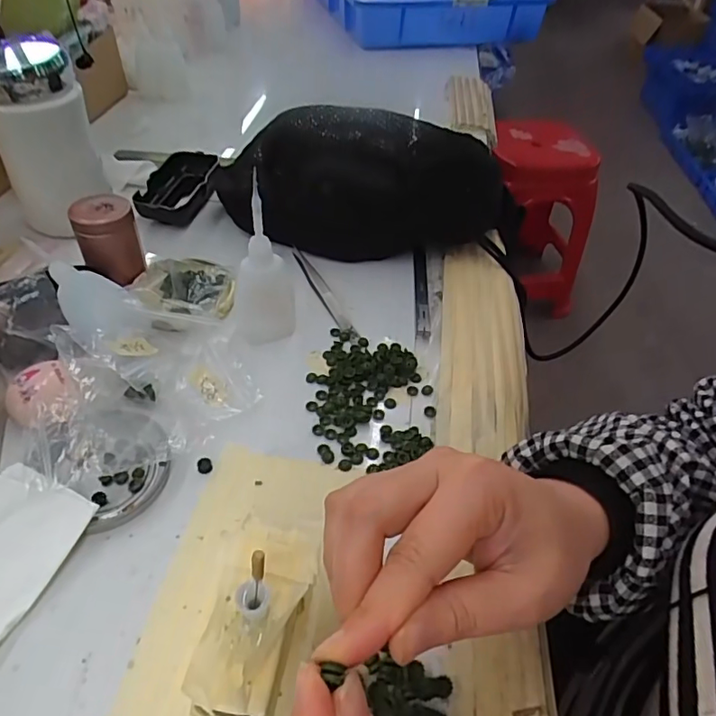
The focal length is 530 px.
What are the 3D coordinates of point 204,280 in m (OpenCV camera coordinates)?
(-0.124, -0.062, 0.429)

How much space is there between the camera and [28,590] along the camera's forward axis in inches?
10.32

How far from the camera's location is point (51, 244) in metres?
0.48

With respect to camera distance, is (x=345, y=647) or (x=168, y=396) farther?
(x=168, y=396)

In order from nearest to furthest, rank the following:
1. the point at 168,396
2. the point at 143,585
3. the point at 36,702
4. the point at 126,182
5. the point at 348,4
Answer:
the point at 36,702
the point at 143,585
the point at 168,396
the point at 126,182
the point at 348,4

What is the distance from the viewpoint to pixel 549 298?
64.17 inches

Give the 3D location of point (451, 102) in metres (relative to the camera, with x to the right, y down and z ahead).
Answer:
(0.140, -0.383, 0.799)

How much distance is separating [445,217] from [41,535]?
40.3 centimetres

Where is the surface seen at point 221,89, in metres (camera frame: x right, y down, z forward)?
(-0.271, -0.531, 1.055)

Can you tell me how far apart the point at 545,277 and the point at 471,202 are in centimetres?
116.6

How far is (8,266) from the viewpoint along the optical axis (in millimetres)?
442

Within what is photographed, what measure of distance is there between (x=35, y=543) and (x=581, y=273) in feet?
5.34

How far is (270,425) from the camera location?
0.34 metres

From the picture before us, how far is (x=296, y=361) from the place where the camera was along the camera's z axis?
0.39 m

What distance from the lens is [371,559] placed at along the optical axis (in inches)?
7.39

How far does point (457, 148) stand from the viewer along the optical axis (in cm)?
44.5

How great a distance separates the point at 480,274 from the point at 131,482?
12.75 inches

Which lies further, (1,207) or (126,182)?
(126,182)

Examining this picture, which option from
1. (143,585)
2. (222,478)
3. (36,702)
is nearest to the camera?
(36,702)

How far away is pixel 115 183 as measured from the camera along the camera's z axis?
0.55 metres

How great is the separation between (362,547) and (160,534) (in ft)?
0.51

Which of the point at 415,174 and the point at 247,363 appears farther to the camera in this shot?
the point at 415,174

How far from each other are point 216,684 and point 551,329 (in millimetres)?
1628
